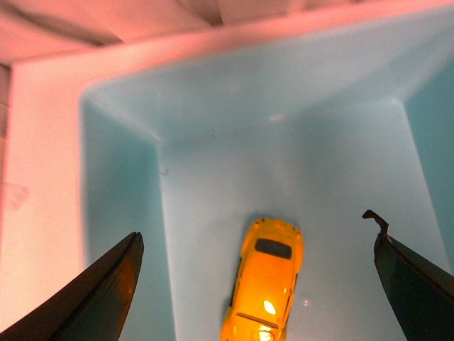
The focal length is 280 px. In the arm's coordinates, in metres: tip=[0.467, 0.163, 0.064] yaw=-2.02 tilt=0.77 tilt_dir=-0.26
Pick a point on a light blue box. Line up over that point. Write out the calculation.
Light blue box: at (284, 121)
Where the gripper would land: (261, 238)
Offset right in the image ≈ 0.019 m
Offset up in the image ≈ 0.100 m
Image right, in the arm's axes = (cos(yaw), sin(yaw)) = (cos(-2.02), sin(-2.02)) = (-0.434, -0.901)
Image up, in the arm's axes = (-sin(yaw), cos(yaw)) = (0.901, -0.434)
Move = offset right · image right + offset up · image up = 0.019 · (-0.434, -0.901) + 0.100 · (0.901, -0.434) = (0.082, -0.061) m
Goal = tip + move = (0.467, 0.163) + (0.082, -0.061) = (0.549, 0.102) m
Length of the move = √(0.082² + (-0.061)²) = 0.102 m
Lined up to begin with (within 0.02 m)? 0.102 ≥ 0.02, so no
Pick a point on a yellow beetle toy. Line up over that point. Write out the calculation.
Yellow beetle toy: at (264, 280)
Where the gripper would land: (261, 238)
Offset right in the image ≈ 0.002 m
Offset up in the image ≈ -0.029 m
Image right, in the arm's axes = (cos(yaw), sin(yaw)) = (cos(-2.02), sin(-2.02)) = (-0.434, -0.901)
Image up, in the arm's axes = (-sin(yaw), cos(yaw)) = (0.901, -0.434)
Move = offset right · image right + offset up · image up = 0.002 · (-0.434, -0.901) + (-0.029) · (0.901, -0.434) = (-0.027, 0.011) m
Goal = tip + move = (0.467, 0.163) + (-0.027, 0.011) = (0.440, 0.174) m
Length of the move = √((-0.027)² + 0.011²) = 0.029 m
Lined up to begin with (within 0.02 m)? 0.029 ≥ 0.02, so no
